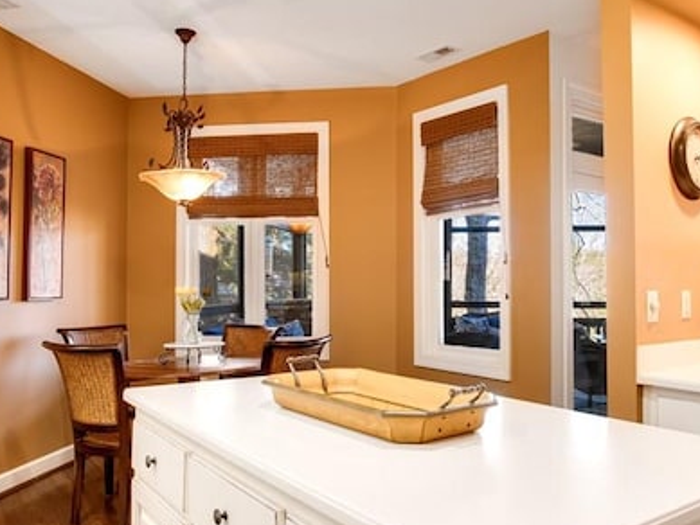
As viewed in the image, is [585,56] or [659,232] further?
[585,56]

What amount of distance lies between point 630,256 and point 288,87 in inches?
122

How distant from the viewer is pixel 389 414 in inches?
44.3

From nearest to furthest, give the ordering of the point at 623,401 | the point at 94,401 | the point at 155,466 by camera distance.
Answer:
the point at 155,466
the point at 623,401
the point at 94,401

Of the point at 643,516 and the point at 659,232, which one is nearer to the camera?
the point at 643,516

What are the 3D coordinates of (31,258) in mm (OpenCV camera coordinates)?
(-1983, -19, 3871)

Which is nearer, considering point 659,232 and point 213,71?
point 659,232

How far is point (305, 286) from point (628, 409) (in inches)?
115

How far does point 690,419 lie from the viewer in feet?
6.68

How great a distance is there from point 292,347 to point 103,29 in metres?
2.20

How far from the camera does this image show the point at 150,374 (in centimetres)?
317

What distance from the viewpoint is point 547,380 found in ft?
11.4

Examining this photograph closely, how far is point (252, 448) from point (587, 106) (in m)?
3.33

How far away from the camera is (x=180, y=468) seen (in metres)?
1.42

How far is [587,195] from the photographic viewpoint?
3931 millimetres

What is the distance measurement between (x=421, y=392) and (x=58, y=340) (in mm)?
3473

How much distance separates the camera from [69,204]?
4266 millimetres

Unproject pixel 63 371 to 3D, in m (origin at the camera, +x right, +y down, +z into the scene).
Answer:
(-1.48, 0.57, 3.16)

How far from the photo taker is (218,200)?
186 inches

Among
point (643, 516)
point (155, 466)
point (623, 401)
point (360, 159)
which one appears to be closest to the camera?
point (643, 516)

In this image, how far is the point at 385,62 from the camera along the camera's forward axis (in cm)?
416

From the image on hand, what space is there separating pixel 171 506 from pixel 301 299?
3.32 m

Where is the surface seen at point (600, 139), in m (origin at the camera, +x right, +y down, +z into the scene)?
(1.63, -0.80, 3.93)
